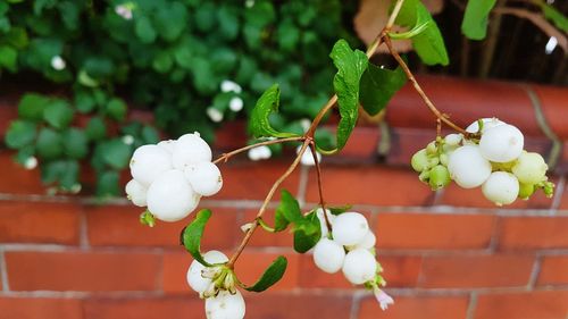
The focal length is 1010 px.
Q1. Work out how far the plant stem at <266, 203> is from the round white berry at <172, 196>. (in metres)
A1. approximately 0.024 m

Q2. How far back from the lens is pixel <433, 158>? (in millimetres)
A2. approximately 281 mm

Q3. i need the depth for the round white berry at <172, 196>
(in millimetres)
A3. approximately 250 mm

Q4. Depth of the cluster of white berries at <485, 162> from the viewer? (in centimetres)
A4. approximately 26.6 cm

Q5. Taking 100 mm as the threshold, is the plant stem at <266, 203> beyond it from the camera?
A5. yes

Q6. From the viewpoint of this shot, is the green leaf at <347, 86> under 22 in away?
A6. yes

